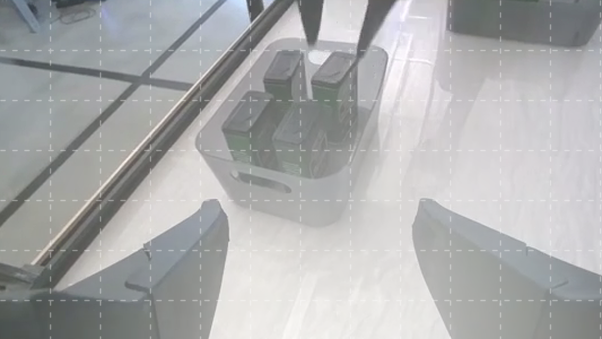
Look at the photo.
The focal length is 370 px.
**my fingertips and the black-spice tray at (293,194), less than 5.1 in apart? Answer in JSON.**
{"result": false}

